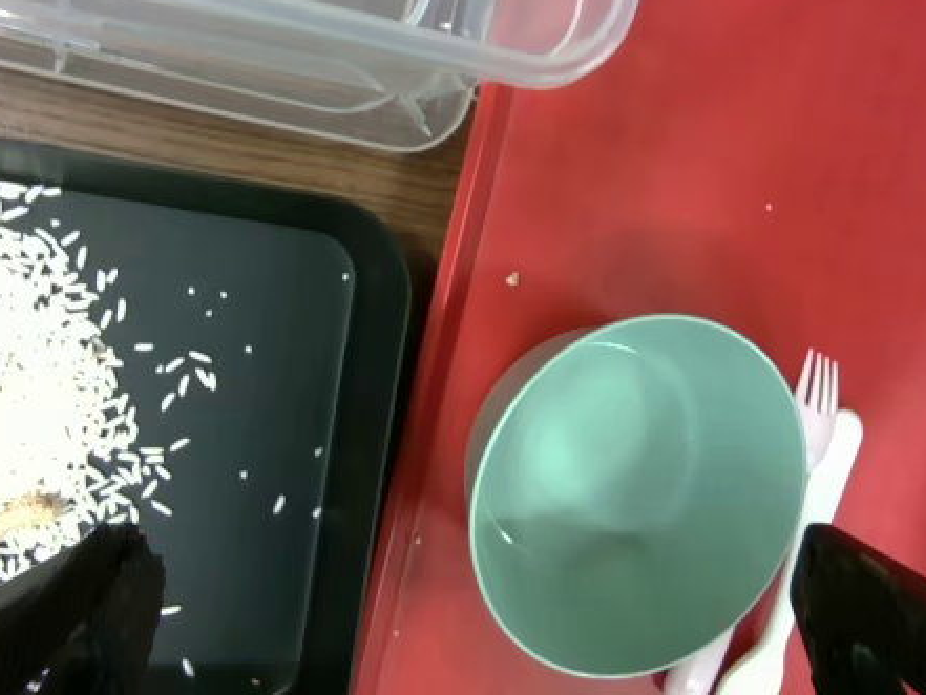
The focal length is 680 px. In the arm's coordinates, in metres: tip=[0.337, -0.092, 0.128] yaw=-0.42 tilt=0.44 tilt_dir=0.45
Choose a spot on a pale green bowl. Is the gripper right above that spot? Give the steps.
Pale green bowl: at (637, 471)
Spot straight below the gripper: (358, 381)
Error right in the image ≈ 0.109 m
Error up in the image ≈ -0.045 m
Image right, in the arm's axes = (cos(yaw), sin(yaw)) = (cos(-0.42), sin(-0.42)) = (0.913, -0.408)
Image up, in the arm's axes = (-sin(yaw), cos(yaw)) = (0.408, 0.913)
Move = error right × image right + error up × image up = 0.109 × (0.913, -0.408) + (-0.045) × (0.408, 0.913) = (0.081, -0.086) m
New position = tip + move = (0.337, -0.092) + (0.081, -0.086) = (0.418, -0.178) m
Length of the move = √(0.081² + (-0.086)²) = 0.118 m
Lined up (within 0.02 m)? 0.118 ≥ 0.02, so no
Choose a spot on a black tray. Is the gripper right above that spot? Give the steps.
Black tray: at (292, 250)
Spot straight below the gripper: (358, 381)
Error right in the image ≈ -0.018 m
Error up in the image ≈ 0.040 m
Image right, in the arm's axes = (cos(yaw), sin(yaw)) = (cos(-0.42), sin(-0.42)) = (0.913, -0.408)
Image up, in the arm's axes = (-sin(yaw), cos(yaw)) = (0.408, 0.913)
Move = error right × image right + error up × image up = -0.018 × (0.913, -0.408) + 0.040 × (0.408, 0.913) = (0.000, 0.044) m
New position = tip + move = (0.337, -0.092) + (0.000, 0.044) = (0.337, -0.048) m
Length of the move = √(0.000² + 0.044²) = 0.044 m
Lined up (within 0.02 m)? 0.044 ≥ 0.02, so no
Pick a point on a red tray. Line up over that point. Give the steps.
Red tray: at (824, 173)
Spot straight below the gripper: (358, 381)
Error right in the image ≈ 0.186 m
Error up in the image ≈ 0.072 m
Image right, in the arm's axes = (cos(yaw), sin(yaw)) = (cos(-0.42), sin(-0.42)) = (0.913, -0.408)
Image up, in the arm's axes = (-sin(yaw), cos(yaw)) = (0.408, 0.913)
Move = error right × image right + error up × image up = 0.186 × (0.913, -0.408) + 0.072 × (0.408, 0.913) = (0.199, -0.010) m
New position = tip + move = (0.337, -0.092) + (0.199, -0.010) = (0.536, -0.102) m
Length of the move = √(0.199² + (-0.010)²) = 0.199 m
Lined up before the move (within 0.02 m)? 0.199 ≥ 0.02, so no
